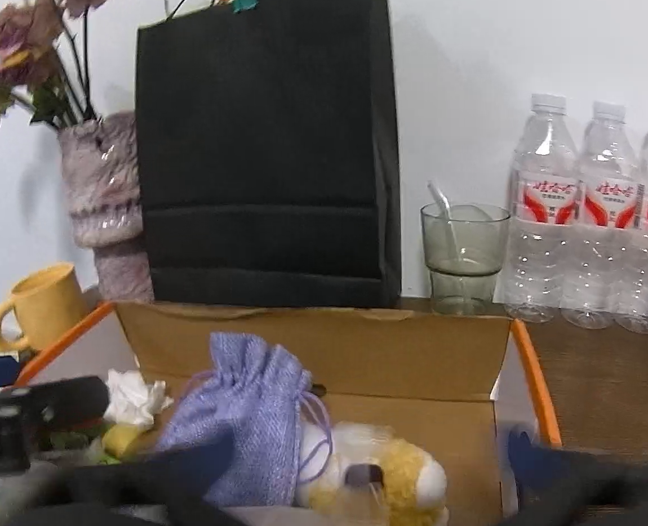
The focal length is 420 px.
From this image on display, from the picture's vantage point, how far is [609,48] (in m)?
0.308

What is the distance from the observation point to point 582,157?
329mm

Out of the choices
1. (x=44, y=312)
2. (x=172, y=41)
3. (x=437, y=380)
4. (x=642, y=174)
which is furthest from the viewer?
(x=44, y=312)

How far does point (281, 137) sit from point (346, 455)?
0.263m

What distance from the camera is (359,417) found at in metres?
0.281

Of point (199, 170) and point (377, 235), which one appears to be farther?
point (199, 170)

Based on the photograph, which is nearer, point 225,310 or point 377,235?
point 225,310

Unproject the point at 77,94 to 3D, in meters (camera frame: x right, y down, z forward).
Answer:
(-0.304, -0.215, 0.421)

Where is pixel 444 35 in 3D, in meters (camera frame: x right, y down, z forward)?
(0.112, -0.235, 0.367)

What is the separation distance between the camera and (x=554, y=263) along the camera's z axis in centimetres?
36.0

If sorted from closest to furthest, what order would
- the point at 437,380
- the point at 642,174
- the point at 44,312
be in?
the point at 437,380 < the point at 642,174 < the point at 44,312

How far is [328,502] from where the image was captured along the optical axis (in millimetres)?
153

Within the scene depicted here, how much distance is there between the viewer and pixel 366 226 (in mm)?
338

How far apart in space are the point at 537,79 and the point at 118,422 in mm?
470

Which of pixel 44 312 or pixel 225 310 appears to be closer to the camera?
pixel 225 310

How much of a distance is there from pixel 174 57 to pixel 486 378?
1.302 ft

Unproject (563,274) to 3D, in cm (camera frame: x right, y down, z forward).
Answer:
(23.2, 0.5, 36.3)

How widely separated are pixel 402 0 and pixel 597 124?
229mm

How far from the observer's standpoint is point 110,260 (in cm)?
46.8

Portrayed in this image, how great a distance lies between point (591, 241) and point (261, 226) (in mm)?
308

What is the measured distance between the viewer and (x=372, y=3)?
0.919ft

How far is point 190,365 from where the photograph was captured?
1.107ft

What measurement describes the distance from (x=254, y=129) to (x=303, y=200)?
0.078m
